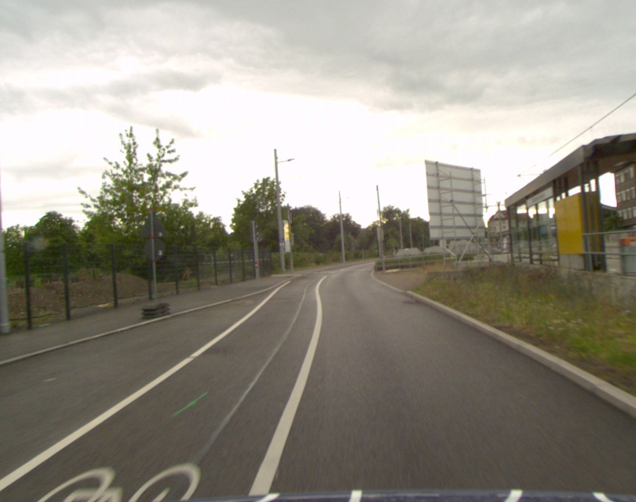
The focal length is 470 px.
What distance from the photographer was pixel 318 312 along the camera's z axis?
43.8ft

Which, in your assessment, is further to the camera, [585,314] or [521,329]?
[585,314]

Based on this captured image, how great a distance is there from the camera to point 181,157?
41.5 m

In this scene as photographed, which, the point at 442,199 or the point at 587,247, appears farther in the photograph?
the point at 442,199

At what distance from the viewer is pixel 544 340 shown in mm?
7093

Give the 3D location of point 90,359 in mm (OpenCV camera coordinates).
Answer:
(-3987, 1926, 8756)

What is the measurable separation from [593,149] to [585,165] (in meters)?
0.60

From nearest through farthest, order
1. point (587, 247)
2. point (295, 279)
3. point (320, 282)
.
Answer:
point (587, 247) < point (320, 282) < point (295, 279)

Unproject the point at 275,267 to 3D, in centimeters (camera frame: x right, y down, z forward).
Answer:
(-332, 143, 3953)

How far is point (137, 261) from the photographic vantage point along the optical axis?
1505 inches

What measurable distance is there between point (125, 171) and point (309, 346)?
123ft

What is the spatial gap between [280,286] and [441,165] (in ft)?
35.3

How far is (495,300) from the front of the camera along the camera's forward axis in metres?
10.7

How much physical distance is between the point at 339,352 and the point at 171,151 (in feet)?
117

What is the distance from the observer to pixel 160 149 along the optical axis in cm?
4050

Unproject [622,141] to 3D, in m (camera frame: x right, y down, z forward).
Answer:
(6.91, -2.48, 10.15)

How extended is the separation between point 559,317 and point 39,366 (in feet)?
29.8

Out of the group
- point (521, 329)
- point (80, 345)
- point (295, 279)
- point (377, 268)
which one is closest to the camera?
point (521, 329)

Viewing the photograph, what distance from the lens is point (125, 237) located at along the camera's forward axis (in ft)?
123

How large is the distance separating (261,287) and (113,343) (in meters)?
14.0

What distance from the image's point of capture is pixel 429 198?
17.4 metres

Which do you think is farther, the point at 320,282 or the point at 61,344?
the point at 320,282

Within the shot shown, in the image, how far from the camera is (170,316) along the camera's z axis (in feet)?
44.9
